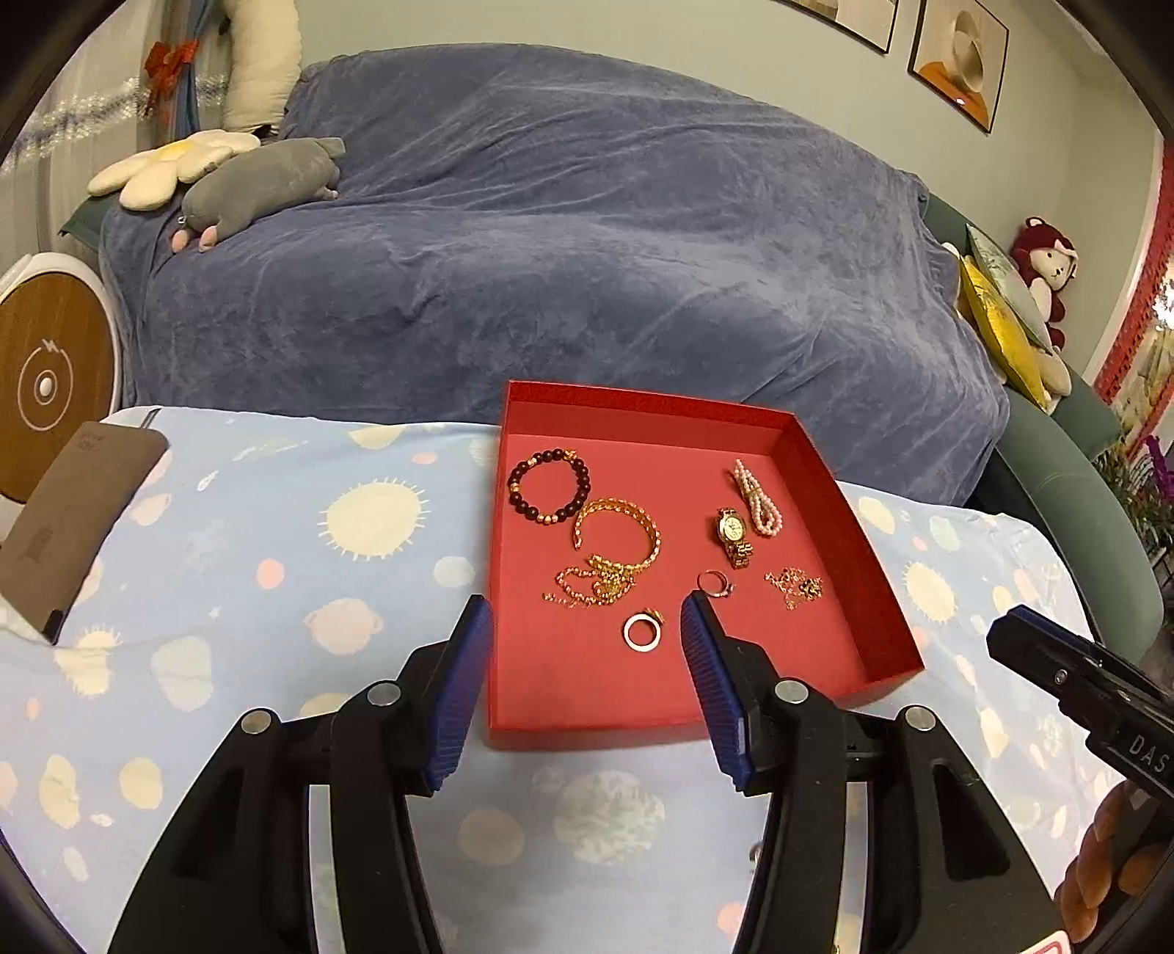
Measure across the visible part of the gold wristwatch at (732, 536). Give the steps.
Actual size ≈ 4.3 cm
Opposite edges: (724, 508), (743, 568)
Apparent size = √((743 − 724)² + (568 − 508)²) = 63 px
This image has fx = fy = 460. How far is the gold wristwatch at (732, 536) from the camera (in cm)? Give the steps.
Distance = focal length × actual size ÷ apparent size = 460 × 4.3 ÷ 63 = 31.4 cm
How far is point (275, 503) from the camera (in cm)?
25.4
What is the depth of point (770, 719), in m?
0.071
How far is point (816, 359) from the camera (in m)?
0.742
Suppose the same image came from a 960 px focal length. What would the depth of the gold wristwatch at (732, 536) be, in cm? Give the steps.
Distance = focal length × actual size ÷ apparent size = 960 × 4.3 ÷ 63 = 65.5 cm
